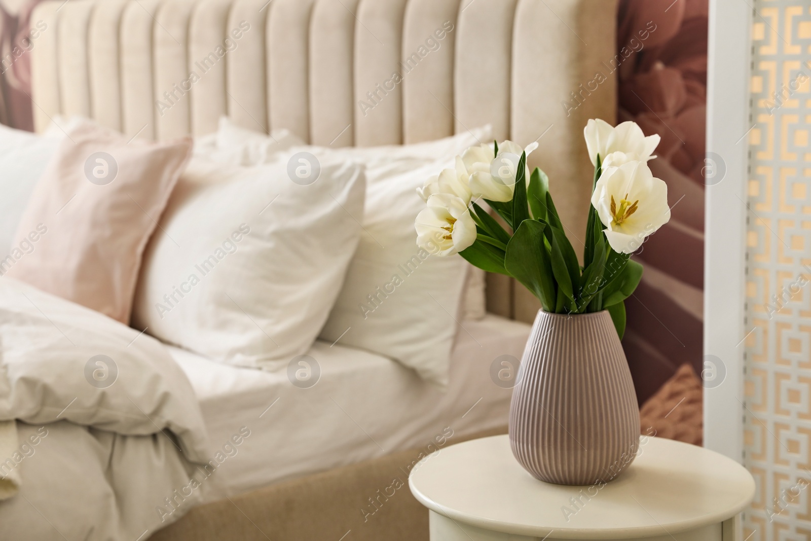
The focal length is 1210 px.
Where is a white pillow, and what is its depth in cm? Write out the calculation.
Location: (390, 250)
Opposite edges: (397, 145), (405, 364)
Size in pixels = √((405 - 397)² + (364 - 145)²) = 219 px
True size ≈ 39.0 cm
Distance = focal length · true size / size in pixels = 1210 · 39.0 / 219 = 215.5 cm
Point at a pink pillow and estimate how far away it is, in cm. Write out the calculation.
Location: (96, 216)
Opposite edges: (52, 293), (138, 142)
Size in pixels = √((138 - 52)² + (293 - 142)²) = 174 px
True size ≈ 32.6 cm
Distance = focal length · true size / size in pixels = 1210 · 32.6 / 174 = 226.7 cm
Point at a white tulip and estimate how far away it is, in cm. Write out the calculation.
Location: (630, 204)
Opposite edges: (629, 253), (631, 161)
Size in pixels = √((631 - 629)² + (253 - 161)²) = 92 px
True size ≈ 11.3 cm
Distance = focal length · true size / size in pixels = 1210 · 11.3 / 92 = 148.6 cm
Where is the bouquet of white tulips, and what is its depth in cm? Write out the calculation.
Location: (541, 221)
Opposite edges: (417, 216), (665, 221)
Size in pixels = √((665 - 417)² + (221 - 216)²) = 248 px
True size ≈ 32.4 cm
Distance = focal length · true size / size in pixels = 1210 · 32.4 / 248 = 158.1 cm
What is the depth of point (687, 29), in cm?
215.9
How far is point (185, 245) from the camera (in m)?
2.185
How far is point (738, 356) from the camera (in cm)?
194.7
